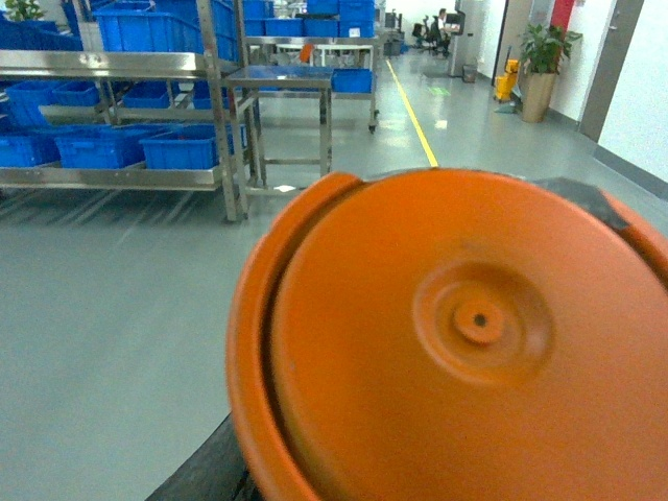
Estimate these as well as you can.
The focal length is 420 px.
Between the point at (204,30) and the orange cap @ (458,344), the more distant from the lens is the point at (204,30).
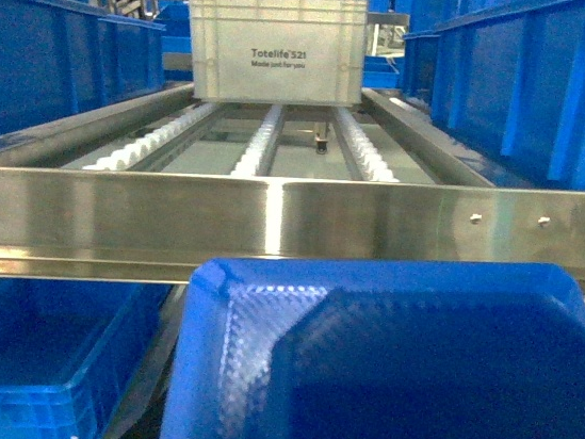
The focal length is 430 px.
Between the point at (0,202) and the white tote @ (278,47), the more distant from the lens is the white tote @ (278,47).
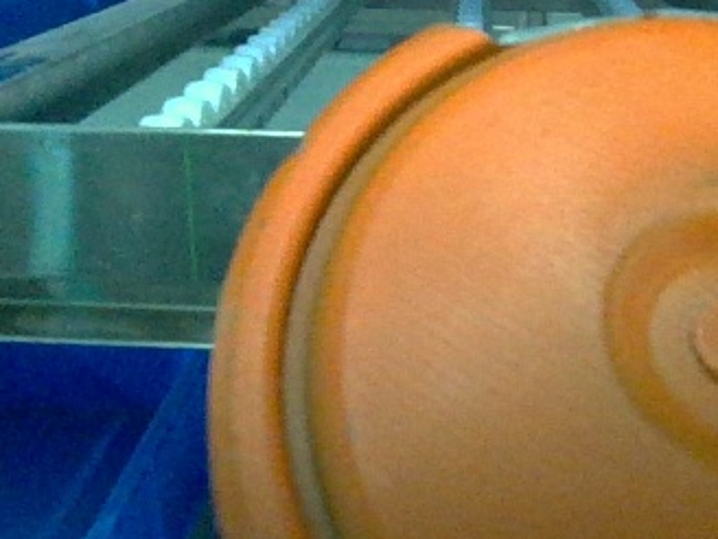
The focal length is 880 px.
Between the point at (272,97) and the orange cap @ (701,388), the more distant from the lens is the point at (272,97).
